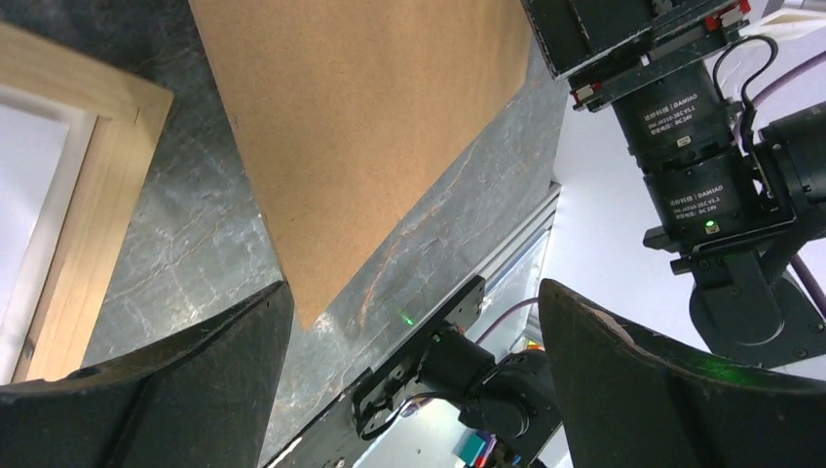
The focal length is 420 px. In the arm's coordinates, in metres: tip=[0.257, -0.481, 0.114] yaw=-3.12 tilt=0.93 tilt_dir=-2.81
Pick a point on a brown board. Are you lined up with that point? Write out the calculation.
Brown board: at (365, 83)
Where the gripper would land if lowered straight down: (262, 205)
Gap right in the picture ≈ 0.073 m
Gap up in the picture ≈ 0.038 m
Picture right, in the arm's axes = (cos(yaw), sin(yaw)) = (cos(-3.12), sin(-3.12)) = (-1.000, -0.022)
Picture up, in the arm's axes = (-sin(yaw), cos(yaw)) = (0.022, -1.000)
Move = gap right · picture right + gap up · picture up = 0.073 · (-1.000, -0.022) + 0.038 · (0.022, -1.000) = (-0.072, -0.040) m
Target = tip + move = (0.257, -0.481) + (-0.072, -0.040) = (0.185, -0.521) m
Distance to move = √((-0.072)² + (-0.040)²) = 0.082 m
Lined up (within 0.02 m)? 0.082 ≥ 0.02, so no
